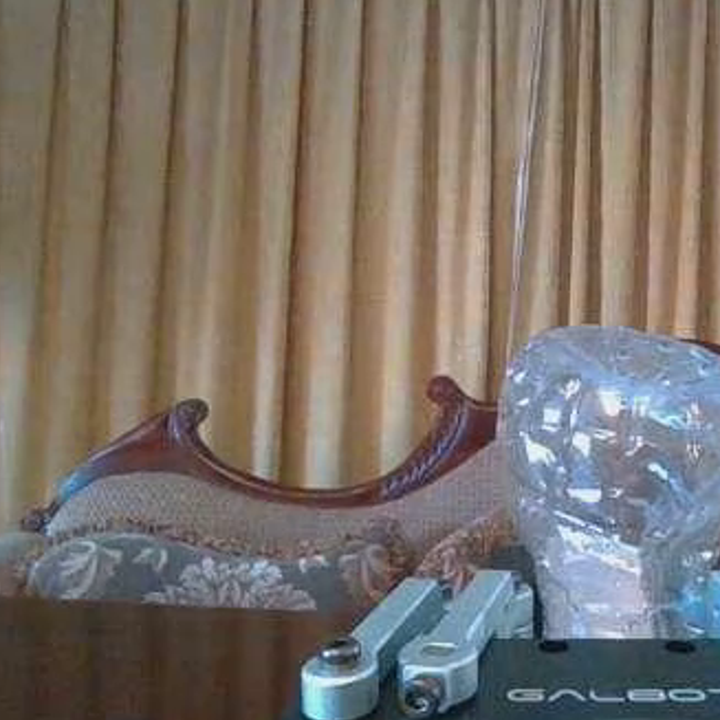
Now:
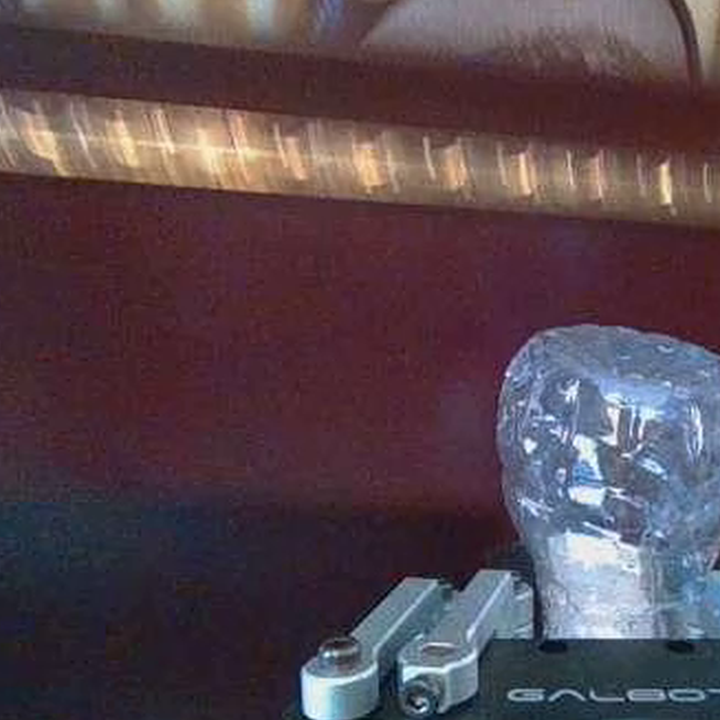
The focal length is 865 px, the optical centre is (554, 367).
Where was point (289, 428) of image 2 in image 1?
out of view
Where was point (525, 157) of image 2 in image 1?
out of view
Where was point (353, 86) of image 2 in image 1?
out of view
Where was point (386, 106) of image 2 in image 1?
out of view
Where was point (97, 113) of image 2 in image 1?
out of view
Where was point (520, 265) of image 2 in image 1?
out of view
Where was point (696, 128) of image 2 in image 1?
out of view
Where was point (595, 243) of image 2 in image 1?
out of view
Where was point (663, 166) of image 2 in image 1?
out of view
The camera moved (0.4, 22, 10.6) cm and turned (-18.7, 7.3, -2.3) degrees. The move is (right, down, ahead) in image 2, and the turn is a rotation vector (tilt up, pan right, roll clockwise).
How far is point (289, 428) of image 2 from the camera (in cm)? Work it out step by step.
In image 1: out of view, so can't triangulate
Depth by eye ≈ 36.9 cm
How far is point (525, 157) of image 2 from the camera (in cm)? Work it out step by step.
In image 1: out of view, so can't triangulate
Depth by eye ≈ 28.3 cm
